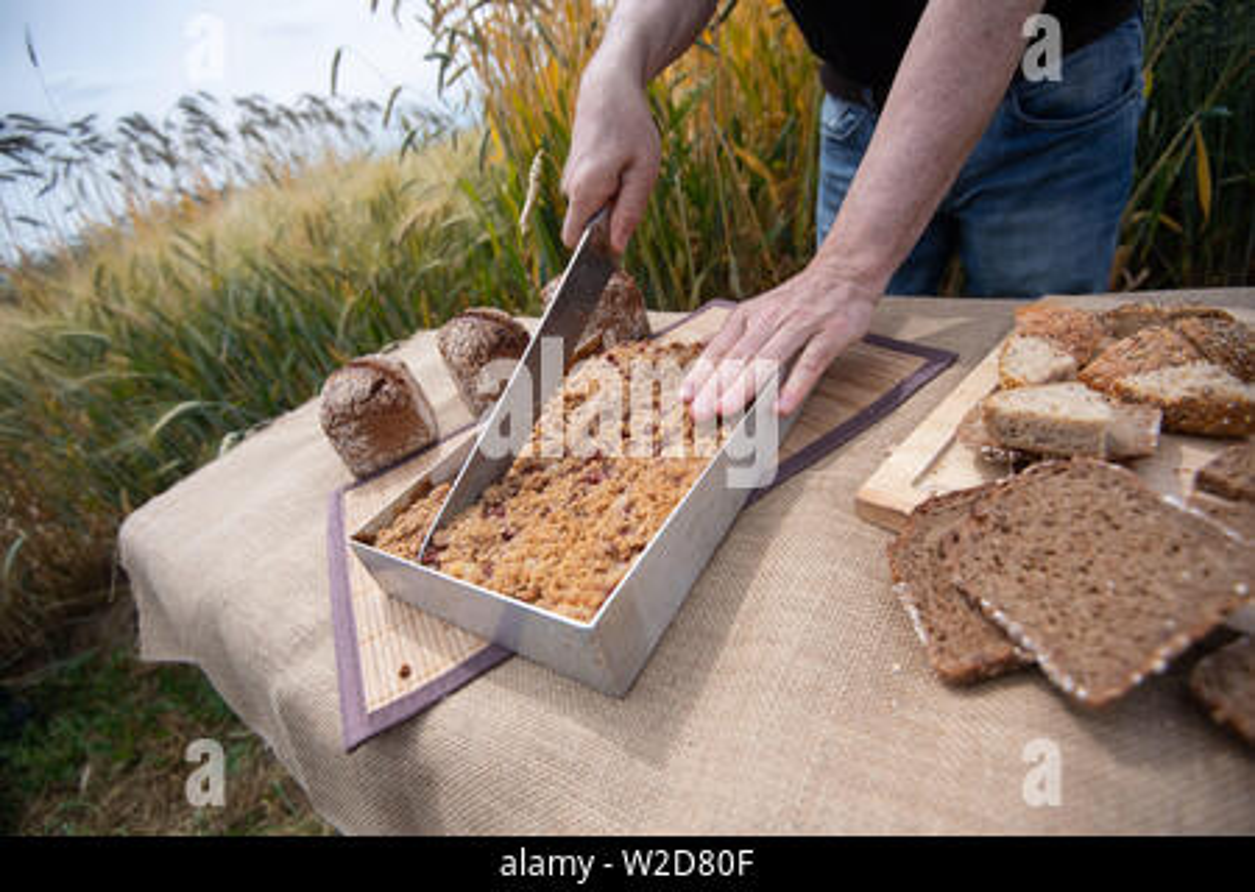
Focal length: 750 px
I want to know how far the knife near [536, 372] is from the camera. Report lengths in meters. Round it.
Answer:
0.59
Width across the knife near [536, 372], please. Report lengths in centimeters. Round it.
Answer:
4
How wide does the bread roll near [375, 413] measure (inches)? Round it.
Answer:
4
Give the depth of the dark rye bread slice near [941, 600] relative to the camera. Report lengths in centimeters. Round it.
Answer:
42
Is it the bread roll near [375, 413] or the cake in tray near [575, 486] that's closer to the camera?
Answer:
cake in tray
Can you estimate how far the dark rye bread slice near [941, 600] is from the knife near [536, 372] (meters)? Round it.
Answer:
0.34
